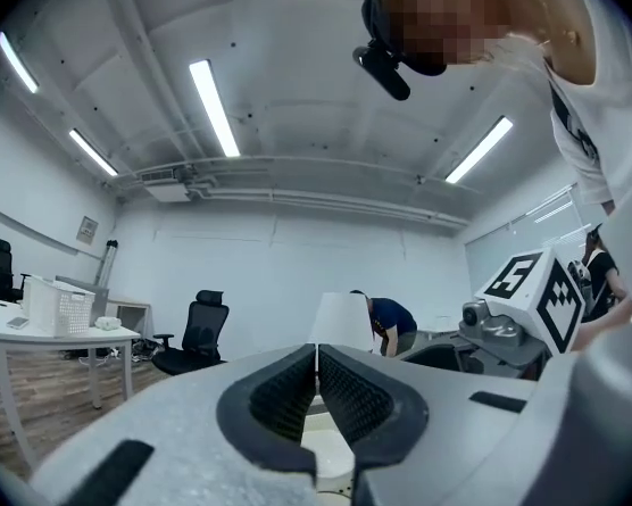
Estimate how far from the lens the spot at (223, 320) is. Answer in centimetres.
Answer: About 158.2 centimetres
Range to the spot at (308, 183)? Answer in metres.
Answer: About 3.182 metres
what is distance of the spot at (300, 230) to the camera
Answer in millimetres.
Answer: About 3059 millimetres
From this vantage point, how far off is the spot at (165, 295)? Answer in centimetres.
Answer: About 245.4 centimetres
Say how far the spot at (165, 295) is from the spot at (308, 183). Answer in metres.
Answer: About 3.406 metres
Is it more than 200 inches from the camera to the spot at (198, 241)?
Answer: Nope
